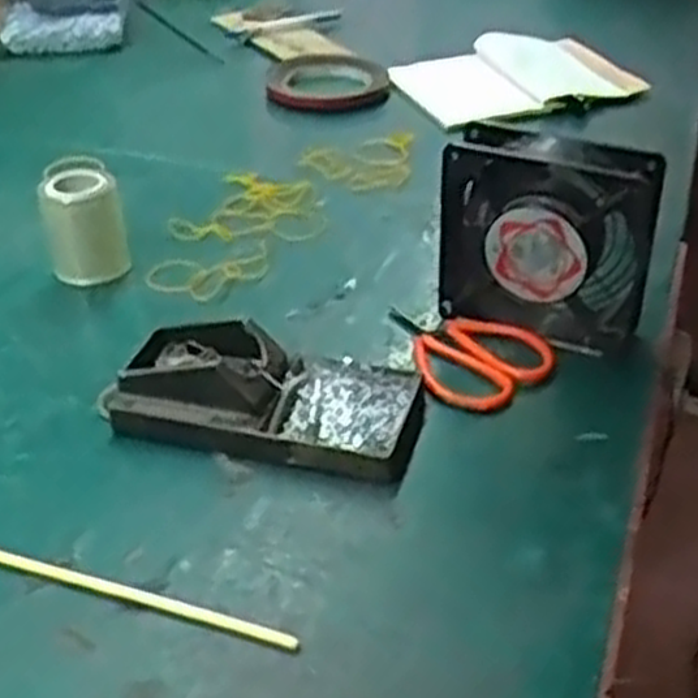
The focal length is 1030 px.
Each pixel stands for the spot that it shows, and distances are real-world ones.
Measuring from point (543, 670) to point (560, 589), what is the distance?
4.8cm

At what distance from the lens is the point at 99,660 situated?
0.448 metres

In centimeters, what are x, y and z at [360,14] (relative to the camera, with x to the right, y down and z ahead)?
(1.5, -42.6, 133.8)

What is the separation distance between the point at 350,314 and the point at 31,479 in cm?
22.6

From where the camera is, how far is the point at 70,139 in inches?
36.28

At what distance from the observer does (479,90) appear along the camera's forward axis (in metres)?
0.983

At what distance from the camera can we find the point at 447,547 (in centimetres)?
50.4

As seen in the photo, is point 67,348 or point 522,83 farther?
point 522,83

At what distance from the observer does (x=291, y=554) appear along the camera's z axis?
1.631ft

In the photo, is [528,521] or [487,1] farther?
[487,1]

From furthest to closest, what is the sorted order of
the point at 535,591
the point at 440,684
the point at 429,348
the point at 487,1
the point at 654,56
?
the point at 487,1
the point at 654,56
the point at 429,348
the point at 535,591
the point at 440,684

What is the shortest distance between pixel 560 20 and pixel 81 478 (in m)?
0.934

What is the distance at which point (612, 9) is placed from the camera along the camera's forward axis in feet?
3.852

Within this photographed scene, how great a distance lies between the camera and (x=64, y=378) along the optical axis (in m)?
0.623

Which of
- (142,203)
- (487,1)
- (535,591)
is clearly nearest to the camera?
(535,591)

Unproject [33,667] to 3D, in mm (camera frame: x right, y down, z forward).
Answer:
(-136, 137, 445)

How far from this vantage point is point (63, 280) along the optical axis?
71.2cm

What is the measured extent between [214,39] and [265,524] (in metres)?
0.729

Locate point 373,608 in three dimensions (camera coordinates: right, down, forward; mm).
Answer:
(11, 119, 469)

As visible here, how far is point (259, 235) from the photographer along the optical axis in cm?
76.0

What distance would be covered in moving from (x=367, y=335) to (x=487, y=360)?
7.8 centimetres

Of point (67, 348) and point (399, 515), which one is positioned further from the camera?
point (67, 348)

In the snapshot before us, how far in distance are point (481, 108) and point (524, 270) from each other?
37.0 centimetres
